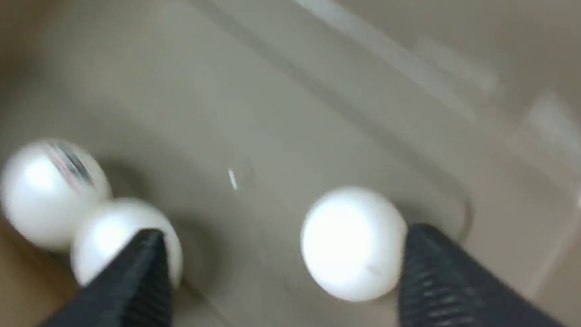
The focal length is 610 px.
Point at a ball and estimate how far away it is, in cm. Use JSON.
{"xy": [53, 184], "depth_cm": 23.8}
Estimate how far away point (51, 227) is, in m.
0.235
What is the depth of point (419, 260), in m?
0.103
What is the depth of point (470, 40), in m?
0.252
